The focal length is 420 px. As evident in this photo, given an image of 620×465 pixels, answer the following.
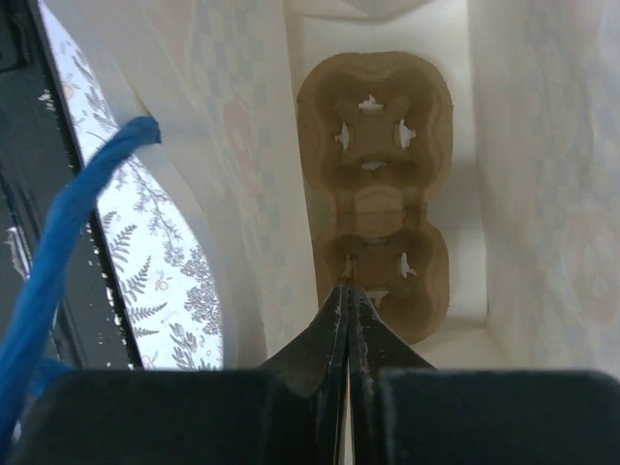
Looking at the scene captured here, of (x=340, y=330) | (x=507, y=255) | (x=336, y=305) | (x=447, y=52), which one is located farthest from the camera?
(x=447, y=52)

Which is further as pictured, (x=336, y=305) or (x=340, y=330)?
(x=336, y=305)

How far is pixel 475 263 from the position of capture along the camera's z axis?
1.130 feet

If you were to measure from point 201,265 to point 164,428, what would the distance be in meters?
0.351

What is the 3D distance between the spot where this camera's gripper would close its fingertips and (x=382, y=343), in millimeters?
59

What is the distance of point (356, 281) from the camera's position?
349 mm

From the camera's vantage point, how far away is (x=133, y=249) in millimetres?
376

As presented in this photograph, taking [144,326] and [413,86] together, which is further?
[144,326]

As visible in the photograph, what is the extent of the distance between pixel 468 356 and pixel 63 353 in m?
0.359

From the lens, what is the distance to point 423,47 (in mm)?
319

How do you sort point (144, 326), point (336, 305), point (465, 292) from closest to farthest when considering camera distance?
point (336, 305), point (465, 292), point (144, 326)

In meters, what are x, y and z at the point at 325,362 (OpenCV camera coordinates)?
(0.003, 0.025, 0.081)

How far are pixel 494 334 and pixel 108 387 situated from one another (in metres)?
0.357

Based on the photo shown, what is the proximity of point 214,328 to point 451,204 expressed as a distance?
233mm

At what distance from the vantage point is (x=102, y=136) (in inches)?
14.22

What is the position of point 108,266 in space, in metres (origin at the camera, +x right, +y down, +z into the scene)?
(-0.177, 0.030, 0.387)

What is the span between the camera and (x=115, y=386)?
3.4 cm

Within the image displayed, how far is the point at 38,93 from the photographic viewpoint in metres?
0.358

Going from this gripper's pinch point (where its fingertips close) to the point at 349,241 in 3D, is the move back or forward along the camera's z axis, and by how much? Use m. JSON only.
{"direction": "forward", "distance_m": 0.179}

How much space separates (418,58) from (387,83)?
0.028 metres

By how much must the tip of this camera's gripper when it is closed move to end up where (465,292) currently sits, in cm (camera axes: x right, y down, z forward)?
(12.0, 3.1, 20.1)

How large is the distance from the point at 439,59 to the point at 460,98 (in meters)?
0.034

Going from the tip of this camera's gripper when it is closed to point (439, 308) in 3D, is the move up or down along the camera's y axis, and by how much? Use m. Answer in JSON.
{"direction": "down", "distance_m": 0.039}

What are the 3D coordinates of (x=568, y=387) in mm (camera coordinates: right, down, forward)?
(20, 12, 30)

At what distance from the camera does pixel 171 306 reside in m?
0.381

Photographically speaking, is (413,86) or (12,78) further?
(12,78)

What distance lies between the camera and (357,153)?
1.067ft
